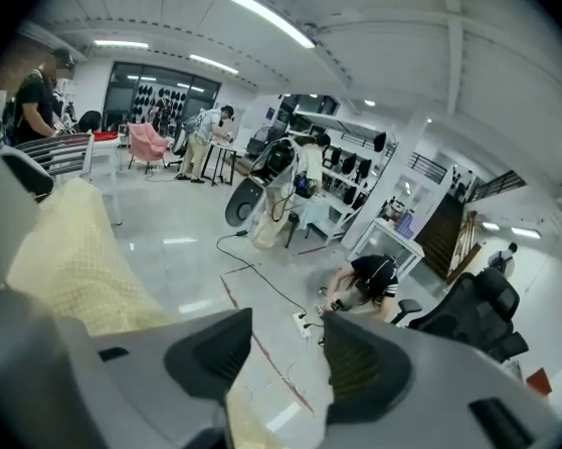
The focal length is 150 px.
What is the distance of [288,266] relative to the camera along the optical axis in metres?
1.583

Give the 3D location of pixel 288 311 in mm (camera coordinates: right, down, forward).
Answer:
(50, 697, 1094)

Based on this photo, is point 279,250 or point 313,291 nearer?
point 313,291

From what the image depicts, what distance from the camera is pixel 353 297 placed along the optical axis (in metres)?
1.092

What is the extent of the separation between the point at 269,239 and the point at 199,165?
6.911 feet

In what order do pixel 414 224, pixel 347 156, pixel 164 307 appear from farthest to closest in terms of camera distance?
pixel 347 156 > pixel 414 224 > pixel 164 307

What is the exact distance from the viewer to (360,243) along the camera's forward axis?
1987 millimetres

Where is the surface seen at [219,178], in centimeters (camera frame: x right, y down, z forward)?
(-134.5, -102.3, 319.0)

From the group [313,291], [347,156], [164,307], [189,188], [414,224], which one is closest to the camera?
[164,307]

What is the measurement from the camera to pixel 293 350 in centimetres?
82.6

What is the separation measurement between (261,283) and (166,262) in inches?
32.89

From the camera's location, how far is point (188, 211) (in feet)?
5.966

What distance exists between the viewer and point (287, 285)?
1.340 meters

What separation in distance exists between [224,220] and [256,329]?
4.634 ft

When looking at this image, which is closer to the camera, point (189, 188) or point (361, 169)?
point (361, 169)

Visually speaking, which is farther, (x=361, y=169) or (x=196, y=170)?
(x=196, y=170)

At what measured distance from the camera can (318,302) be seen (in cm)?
126.6

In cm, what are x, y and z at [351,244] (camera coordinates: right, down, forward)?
(125.7, 35.0, 252.5)

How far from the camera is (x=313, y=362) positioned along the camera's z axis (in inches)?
30.49

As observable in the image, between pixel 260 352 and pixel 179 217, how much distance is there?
1.655 m

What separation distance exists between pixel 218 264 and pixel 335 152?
2.143 meters

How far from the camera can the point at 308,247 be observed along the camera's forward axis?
6.792 feet

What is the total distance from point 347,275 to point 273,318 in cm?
65.9
